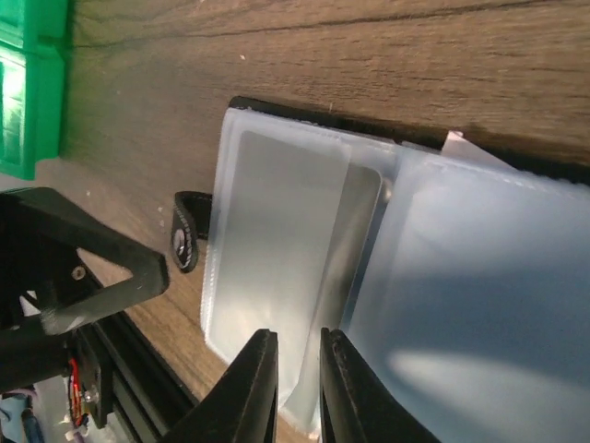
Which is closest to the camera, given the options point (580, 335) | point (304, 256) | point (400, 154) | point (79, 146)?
point (580, 335)

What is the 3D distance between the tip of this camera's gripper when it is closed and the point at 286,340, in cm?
2.2

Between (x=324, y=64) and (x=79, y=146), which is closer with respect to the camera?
(x=324, y=64)

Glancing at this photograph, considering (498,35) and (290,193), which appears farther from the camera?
(290,193)

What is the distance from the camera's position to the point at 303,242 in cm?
10.7

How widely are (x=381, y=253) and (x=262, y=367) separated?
0.130ft

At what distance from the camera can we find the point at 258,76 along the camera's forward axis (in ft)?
0.439

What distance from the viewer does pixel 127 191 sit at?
0.239 meters

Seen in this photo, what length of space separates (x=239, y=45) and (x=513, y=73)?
0.332 feet

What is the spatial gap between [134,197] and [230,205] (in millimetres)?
129

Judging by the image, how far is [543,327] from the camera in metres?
0.065

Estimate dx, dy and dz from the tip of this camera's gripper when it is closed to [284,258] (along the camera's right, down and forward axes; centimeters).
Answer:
(-0.4, -2.3, 1.8)

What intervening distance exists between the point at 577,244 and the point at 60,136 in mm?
417

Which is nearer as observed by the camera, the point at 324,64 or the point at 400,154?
the point at 400,154

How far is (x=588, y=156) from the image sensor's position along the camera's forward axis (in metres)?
0.067

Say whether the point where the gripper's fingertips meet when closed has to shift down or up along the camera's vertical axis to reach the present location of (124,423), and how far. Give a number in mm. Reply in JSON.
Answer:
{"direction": "down", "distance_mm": 124}

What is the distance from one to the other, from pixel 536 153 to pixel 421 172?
0.89 inches

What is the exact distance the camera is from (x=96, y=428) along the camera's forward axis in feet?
1.086

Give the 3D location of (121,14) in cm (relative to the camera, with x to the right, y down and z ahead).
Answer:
(-10.8, -13.0, 22.3)

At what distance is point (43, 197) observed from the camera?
155 millimetres

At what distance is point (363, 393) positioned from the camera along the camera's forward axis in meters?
0.061

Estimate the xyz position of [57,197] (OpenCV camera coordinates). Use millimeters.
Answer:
(-104, -10, 158)

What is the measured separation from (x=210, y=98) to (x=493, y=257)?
0.131 meters

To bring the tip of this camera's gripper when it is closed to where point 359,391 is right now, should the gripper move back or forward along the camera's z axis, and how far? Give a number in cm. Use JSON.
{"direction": "back", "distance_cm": 3.4}

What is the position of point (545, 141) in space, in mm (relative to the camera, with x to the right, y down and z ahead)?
(51, -16, 72)

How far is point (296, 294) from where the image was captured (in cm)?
11.1

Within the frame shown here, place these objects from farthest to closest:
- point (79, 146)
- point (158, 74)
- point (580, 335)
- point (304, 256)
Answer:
point (79, 146), point (158, 74), point (304, 256), point (580, 335)
